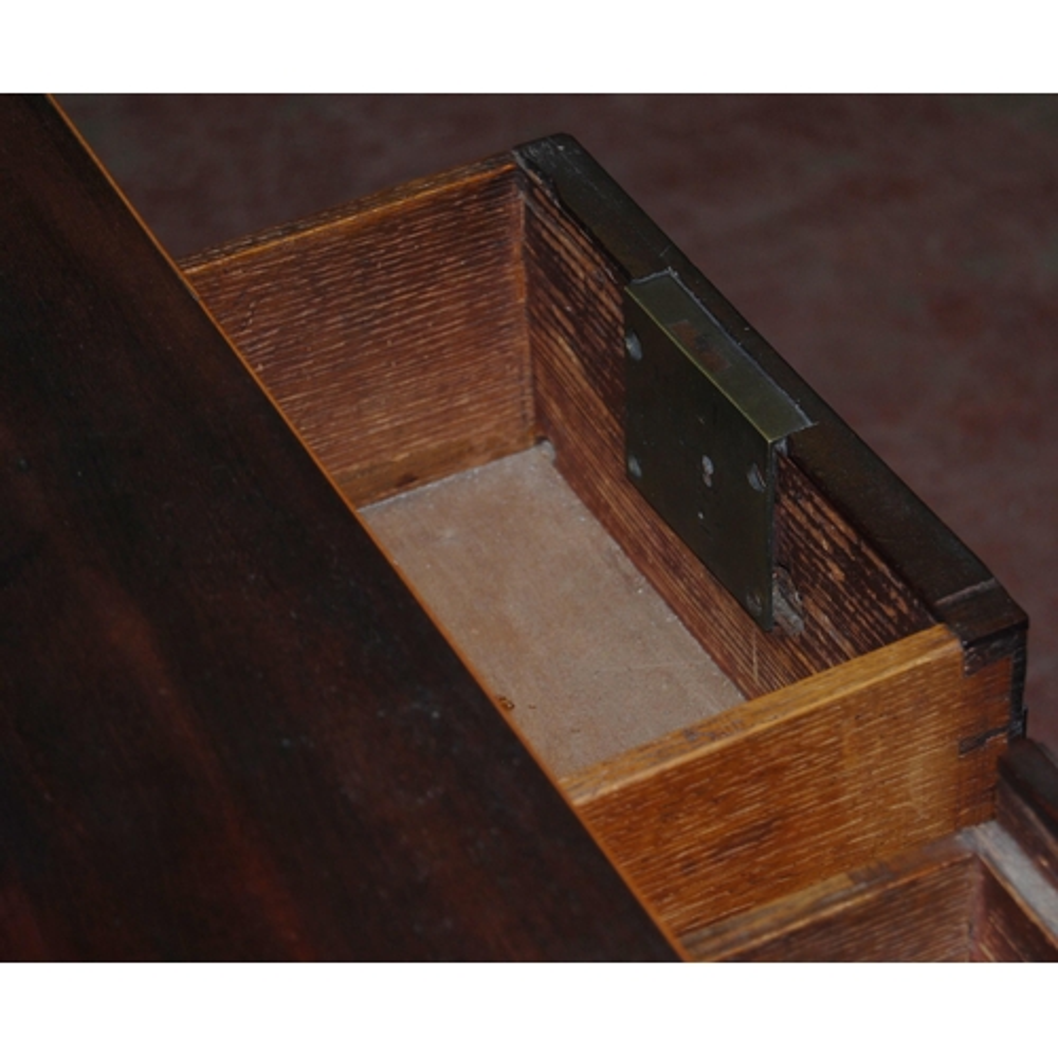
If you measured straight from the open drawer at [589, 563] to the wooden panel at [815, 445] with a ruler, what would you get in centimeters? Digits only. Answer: 12.7
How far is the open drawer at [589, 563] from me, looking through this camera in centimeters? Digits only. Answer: 91.1
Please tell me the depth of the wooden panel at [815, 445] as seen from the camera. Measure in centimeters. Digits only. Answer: 79.6
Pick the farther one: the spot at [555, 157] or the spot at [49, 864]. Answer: spot at [555, 157]
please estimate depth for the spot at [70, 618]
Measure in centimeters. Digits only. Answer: 70.4
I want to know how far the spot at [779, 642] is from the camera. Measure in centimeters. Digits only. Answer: 83.9
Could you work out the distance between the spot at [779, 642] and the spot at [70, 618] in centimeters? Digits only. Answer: 19.6
